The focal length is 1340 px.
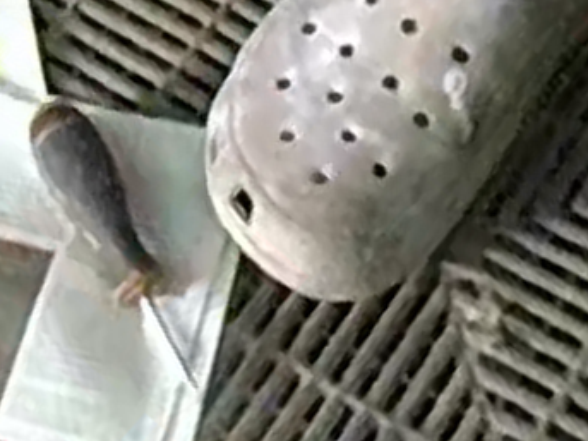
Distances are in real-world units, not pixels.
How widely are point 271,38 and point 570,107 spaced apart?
14.1 centimetres

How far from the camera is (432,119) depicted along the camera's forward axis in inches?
21.67

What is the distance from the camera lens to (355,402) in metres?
0.56

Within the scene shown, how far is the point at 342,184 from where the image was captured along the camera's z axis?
544mm

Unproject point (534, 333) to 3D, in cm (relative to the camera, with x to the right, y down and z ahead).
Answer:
(10.3, 4.9, 57.2)

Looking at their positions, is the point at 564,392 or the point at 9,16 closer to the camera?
the point at 564,392

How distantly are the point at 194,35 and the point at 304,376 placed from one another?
0.582ft

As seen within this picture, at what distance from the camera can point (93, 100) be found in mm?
616

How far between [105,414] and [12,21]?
0.20 m

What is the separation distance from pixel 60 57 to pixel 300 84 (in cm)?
12.8

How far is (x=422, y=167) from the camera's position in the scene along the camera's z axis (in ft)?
1.82

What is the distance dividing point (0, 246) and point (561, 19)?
0.27m

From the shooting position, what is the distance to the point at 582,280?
1.902ft

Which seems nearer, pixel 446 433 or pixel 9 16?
pixel 446 433

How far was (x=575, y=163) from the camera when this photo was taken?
604mm

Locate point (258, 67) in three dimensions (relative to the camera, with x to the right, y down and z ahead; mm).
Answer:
(-16, -67, 586)

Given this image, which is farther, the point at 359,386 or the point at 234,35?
the point at 234,35

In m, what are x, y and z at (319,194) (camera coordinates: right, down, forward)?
(0.010, -0.010, 0.538)

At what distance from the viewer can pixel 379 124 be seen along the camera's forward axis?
0.55 meters

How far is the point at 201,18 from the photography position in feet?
2.11

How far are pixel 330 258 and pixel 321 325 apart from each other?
53 millimetres
